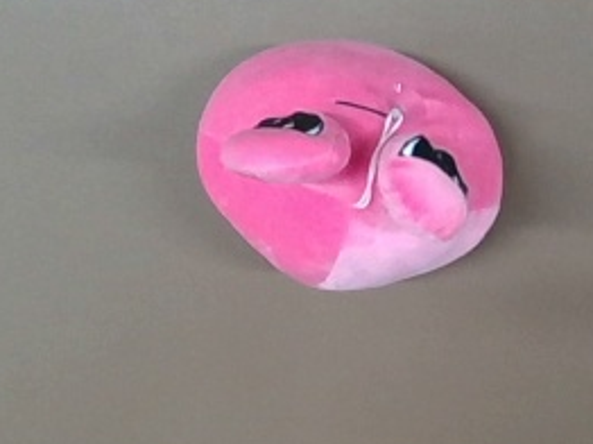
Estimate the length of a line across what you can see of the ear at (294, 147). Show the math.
Actual span ≈ 6.6 cm
Edges: (220, 147), (349, 147)
Span in the image = 349 - 220 = 129 px
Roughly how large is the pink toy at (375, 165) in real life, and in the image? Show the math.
Actual span ≈ 18.3 cm
Edges: (200, 165), (501, 165)
Span in the image = 501 - 200 = 301 px
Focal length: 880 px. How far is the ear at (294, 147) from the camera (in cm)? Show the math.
Depth = focal length × actual span / span in the image = 880 × 6.6 / 129 = 45.0 cm
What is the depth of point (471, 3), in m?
0.57
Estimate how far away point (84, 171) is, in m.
0.62
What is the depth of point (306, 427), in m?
0.67
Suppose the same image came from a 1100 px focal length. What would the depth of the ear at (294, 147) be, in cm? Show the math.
Depth = focal length × actual span / span in the image = 1100 × 6.6 / 129 = 56.3 cm
